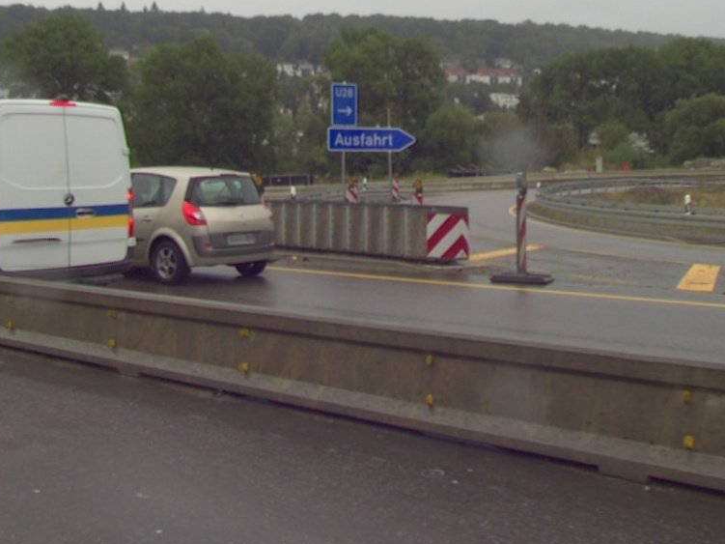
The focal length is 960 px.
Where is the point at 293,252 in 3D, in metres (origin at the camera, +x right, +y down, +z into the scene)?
(-0.94, -0.27, 13.24)

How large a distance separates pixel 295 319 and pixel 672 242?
1918 cm

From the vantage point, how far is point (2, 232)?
9.29 m

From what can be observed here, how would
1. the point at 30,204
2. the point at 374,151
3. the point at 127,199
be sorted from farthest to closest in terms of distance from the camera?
the point at 374,151 > the point at 127,199 > the point at 30,204

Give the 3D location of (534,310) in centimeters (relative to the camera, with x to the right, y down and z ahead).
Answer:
(191, 41, 1093)

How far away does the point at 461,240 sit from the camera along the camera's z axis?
15.2 metres

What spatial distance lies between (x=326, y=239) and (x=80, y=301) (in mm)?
9773

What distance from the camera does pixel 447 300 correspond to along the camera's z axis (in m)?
11.7

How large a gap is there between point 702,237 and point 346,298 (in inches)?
778

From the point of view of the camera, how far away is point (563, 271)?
15.8m

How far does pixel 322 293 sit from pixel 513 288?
257 centimetres

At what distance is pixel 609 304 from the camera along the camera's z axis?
1130 cm

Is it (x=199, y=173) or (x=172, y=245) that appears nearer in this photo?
(x=172, y=245)

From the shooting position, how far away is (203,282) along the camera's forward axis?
503 inches

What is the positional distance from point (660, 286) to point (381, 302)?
13.4 ft

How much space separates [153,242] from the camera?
10.3 meters

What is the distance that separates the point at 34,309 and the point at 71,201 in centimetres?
155

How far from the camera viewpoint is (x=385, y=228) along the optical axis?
16.1m

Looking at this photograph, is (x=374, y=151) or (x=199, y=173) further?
(x=374, y=151)

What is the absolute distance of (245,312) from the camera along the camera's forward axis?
10.7 m

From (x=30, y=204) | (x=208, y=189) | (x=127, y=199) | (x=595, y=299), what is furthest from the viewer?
(x=208, y=189)

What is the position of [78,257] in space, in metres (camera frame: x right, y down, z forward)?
(-2.83, -0.14, 9.52)

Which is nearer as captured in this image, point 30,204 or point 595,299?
point 30,204
